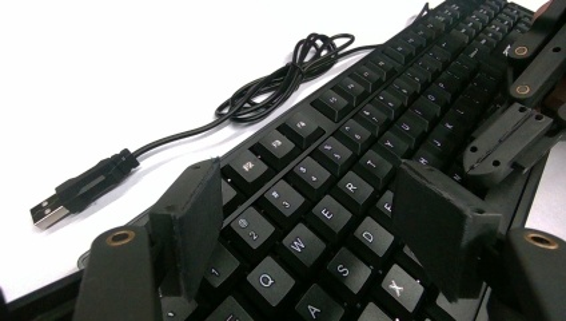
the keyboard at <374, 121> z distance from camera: 16 centimeters
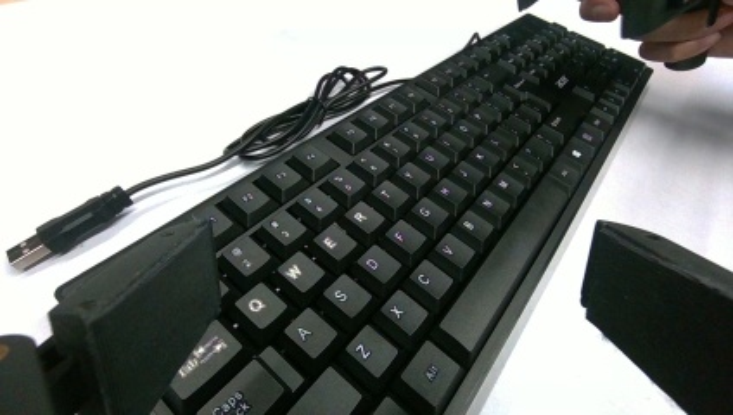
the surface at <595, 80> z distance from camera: 30 centimeters
